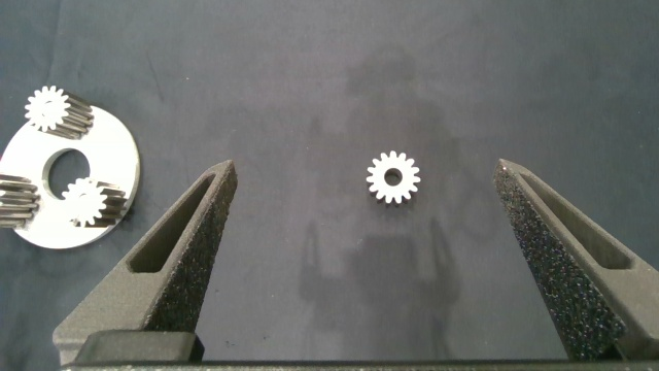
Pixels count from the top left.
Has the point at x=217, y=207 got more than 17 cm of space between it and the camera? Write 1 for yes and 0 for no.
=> 0
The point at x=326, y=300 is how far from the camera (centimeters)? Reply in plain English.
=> From the viewpoint of this photo, the point at x=326, y=300 is 28.4 cm away.
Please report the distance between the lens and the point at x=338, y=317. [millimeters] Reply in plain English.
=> From the lens, the point at x=338, y=317 is about 281 mm away.
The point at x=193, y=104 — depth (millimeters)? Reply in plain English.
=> The distance from the camera to the point at x=193, y=104 is 322 mm.
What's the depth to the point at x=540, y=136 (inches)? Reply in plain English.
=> The distance from the camera to the point at x=540, y=136 is 11.3 in.
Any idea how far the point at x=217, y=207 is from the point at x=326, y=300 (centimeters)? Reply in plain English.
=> The estimated distance from the point at x=326, y=300 to the point at x=217, y=207 is 20.0 cm.
